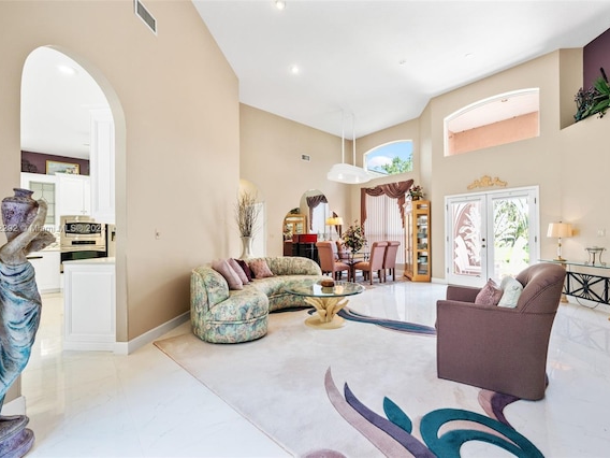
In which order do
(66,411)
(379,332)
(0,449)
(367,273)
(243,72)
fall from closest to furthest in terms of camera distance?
(0,449) < (66,411) < (379,332) < (243,72) < (367,273)

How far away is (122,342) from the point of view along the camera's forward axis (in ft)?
10.2

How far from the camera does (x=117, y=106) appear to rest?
10.0 ft

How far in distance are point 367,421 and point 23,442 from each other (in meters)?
2.02

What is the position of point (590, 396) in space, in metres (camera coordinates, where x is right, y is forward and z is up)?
(2.17, 2.17, -1.27)

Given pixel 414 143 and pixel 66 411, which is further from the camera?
pixel 414 143

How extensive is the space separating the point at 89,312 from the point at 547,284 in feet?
14.0

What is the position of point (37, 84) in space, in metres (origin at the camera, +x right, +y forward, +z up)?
(-3.84, 4.31, 2.07)

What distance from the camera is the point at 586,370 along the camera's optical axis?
2.59 m

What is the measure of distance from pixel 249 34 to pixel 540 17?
4.54 metres

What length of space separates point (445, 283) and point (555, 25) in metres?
5.10

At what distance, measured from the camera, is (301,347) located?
3180 mm

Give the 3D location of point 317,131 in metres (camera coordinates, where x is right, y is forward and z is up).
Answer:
(0.39, 9.11, 3.03)

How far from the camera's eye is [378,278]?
25.0 ft

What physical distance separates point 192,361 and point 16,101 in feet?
8.04

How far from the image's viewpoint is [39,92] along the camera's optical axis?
179 inches

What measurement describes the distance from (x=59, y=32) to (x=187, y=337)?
3.14 metres

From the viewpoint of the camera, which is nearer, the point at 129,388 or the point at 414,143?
the point at 129,388

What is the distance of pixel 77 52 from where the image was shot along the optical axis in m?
2.60

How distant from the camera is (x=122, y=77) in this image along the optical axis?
10.1 ft

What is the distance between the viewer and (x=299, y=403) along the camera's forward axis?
83.8 inches

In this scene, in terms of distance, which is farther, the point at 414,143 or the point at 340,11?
the point at 414,143

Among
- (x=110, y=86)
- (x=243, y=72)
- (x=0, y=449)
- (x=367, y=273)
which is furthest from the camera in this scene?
(x=367, y=273)
